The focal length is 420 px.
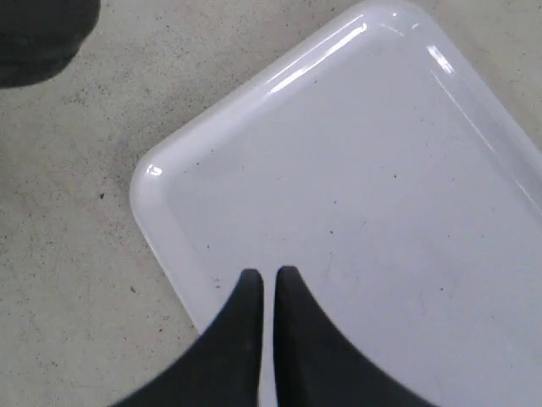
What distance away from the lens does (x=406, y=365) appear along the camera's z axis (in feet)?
0.708

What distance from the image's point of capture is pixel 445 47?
22.2cm

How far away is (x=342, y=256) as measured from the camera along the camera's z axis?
0.739ft

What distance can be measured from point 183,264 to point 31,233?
0.104 m

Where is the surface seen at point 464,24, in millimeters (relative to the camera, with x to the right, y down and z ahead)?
(104, -86, 225)

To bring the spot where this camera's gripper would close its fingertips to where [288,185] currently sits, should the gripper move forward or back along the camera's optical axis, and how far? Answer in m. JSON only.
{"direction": "forward", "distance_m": 0.114}

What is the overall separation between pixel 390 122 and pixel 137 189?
0.150m

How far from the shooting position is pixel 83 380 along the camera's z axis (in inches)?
9.89

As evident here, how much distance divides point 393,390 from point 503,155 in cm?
18.5

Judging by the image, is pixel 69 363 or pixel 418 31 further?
pixel 69 363

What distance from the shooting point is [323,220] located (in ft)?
0.751

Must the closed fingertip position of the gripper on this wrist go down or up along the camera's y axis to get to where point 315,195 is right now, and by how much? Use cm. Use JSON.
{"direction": "up", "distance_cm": 2.6}

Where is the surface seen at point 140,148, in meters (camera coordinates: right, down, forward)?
(-0.080, -0.022, 0.256)

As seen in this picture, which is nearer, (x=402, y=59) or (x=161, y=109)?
(x=402, y=59)

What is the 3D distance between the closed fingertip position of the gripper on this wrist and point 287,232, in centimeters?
11.3

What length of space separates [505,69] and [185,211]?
0.190 meters

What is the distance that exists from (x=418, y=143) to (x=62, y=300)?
0.750ft

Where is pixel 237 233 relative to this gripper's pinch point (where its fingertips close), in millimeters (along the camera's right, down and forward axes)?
(-18, -5, 118)

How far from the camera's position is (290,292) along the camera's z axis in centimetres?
9.9

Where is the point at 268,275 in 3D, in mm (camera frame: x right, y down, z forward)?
(0, 24, 110)

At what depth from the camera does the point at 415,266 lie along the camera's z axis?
0.715 feet

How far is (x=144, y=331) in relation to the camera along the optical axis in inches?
9.68

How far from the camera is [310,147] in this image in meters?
0.234

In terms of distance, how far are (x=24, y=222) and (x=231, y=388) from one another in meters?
0.254

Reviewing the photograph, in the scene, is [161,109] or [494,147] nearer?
[494,147]
